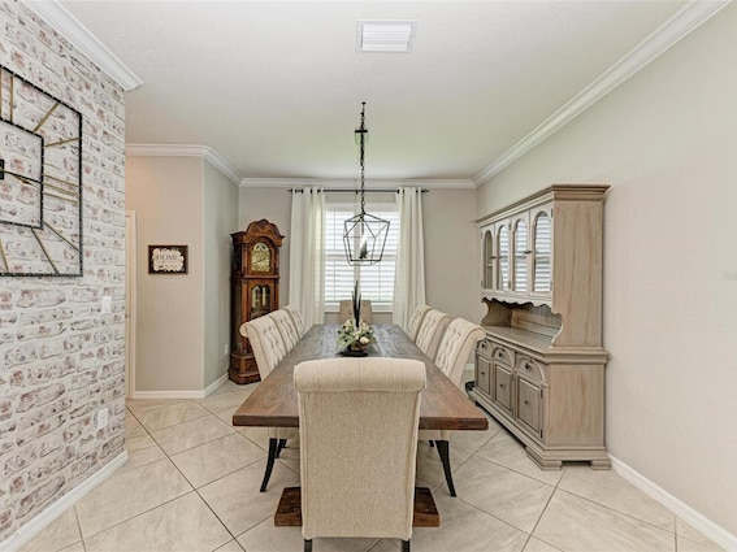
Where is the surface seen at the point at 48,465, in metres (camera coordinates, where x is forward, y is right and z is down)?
(1.89, -1.72, 1.02)

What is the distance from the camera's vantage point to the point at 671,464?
2.13 m

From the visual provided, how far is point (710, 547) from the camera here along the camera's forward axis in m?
1.83

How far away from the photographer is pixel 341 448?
142 cm

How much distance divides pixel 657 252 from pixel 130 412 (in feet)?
14.6

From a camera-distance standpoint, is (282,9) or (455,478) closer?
(282,9)

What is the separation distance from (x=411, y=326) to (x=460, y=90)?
2.24 meters

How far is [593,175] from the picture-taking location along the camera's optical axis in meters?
2.79

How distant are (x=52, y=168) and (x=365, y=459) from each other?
223 cm

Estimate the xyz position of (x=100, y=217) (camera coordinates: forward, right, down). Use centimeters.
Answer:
(231, -176, -38)

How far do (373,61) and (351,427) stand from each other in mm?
2145

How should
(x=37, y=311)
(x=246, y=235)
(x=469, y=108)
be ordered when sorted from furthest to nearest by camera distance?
(x=246, y=235)
(x=469, y=108)
(x=37, y=311)

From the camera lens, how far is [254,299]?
4601 millimetres

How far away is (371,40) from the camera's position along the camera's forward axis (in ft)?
6.90

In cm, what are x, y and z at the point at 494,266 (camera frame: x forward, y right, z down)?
(371, 126, -9)

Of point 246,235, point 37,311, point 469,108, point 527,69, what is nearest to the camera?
point 37,311

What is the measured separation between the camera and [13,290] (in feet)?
5.53

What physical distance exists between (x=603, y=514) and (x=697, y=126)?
2.16m

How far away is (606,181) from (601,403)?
5.12 feet

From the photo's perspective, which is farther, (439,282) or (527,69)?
(439,282)

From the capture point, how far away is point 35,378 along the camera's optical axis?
71.2 inches

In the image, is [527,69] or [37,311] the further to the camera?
[527,69]

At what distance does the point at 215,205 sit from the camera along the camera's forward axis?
4.18 meters
